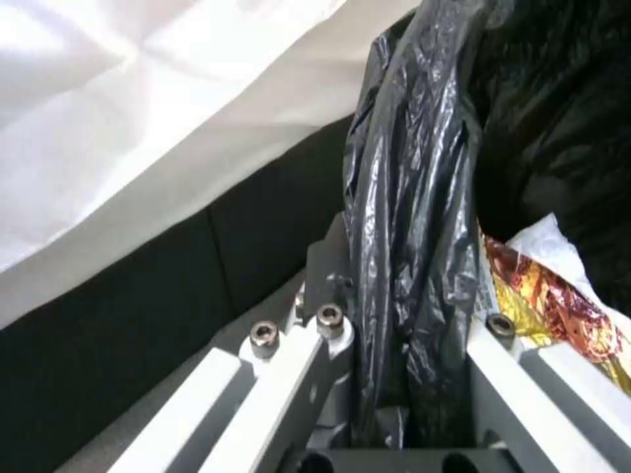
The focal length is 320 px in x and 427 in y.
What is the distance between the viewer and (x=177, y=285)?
0.848ft

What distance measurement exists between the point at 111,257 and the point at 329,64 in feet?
0.534

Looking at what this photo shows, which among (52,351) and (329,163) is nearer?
(52,351)

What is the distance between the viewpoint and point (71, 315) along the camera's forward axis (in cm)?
20.7

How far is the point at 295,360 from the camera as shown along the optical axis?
8.4 cm

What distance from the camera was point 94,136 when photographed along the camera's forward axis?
0.125 meters

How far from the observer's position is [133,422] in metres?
0.274

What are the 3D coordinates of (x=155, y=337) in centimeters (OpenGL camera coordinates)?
(-13.2, -6.1, -26.4)

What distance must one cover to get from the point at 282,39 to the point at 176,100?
6.0cm

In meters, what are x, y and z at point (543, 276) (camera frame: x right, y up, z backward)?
(0.151, -0.018, -0.209)

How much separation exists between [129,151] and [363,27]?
15.0cm

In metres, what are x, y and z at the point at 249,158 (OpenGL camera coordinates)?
(-0.049, 0.046, -0.238)

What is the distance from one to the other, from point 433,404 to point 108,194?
14.4cm

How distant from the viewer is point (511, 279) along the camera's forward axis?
0.702 feet

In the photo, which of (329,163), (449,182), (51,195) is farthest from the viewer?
(329,163)

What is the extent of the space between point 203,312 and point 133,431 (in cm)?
9.5

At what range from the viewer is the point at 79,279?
186 mm

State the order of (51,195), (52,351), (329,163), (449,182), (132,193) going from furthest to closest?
(329,163), (52,351), (132,193), (51,195), (449,182)

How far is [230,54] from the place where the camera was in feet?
0.497

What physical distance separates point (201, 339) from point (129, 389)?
0.065m

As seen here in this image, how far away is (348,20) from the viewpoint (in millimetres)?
192

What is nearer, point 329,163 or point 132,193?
point 132,193

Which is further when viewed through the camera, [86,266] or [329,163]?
[329,163]
